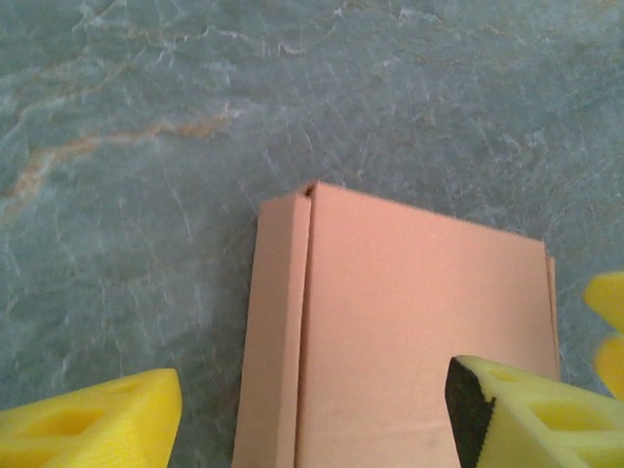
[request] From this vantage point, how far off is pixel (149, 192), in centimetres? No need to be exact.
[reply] 15 cm
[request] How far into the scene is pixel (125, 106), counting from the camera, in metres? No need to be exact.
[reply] 0.15 m
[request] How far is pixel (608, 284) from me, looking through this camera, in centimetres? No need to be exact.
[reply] 20 cm
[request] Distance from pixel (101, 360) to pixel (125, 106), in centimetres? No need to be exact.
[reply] 9 cm
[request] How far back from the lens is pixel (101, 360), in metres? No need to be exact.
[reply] 0.13 m
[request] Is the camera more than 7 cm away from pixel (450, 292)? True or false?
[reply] true
